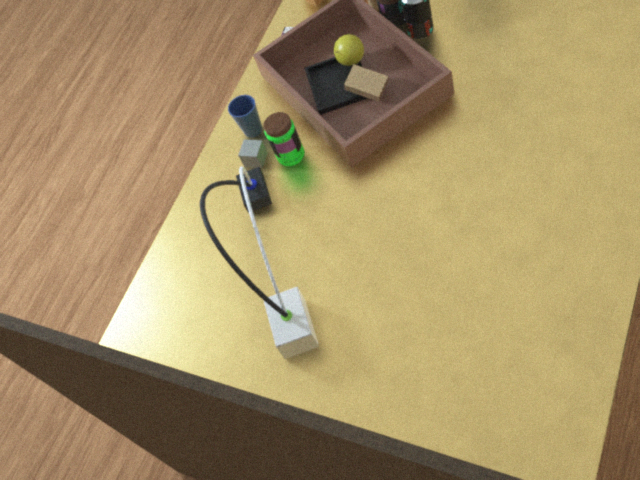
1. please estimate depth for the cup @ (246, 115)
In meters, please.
1.79 meters
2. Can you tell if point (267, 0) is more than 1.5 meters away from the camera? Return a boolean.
true
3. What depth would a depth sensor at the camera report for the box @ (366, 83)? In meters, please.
1.81 meters
